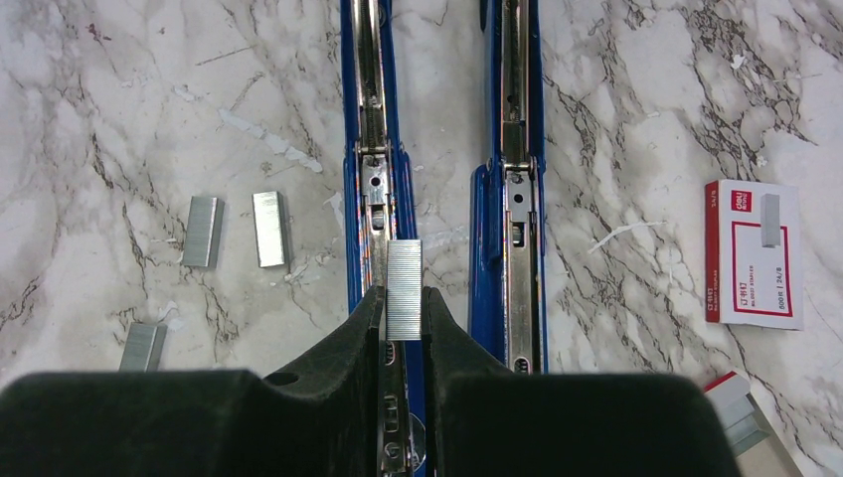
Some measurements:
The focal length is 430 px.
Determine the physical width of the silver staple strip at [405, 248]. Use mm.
11 mm
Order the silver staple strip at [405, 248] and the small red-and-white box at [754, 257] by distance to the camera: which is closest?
the silver staple strip
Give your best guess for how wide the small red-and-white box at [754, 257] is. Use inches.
1.6 in
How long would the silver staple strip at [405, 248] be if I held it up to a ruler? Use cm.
3.4 cm
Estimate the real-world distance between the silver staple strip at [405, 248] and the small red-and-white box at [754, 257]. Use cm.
16.8 cm
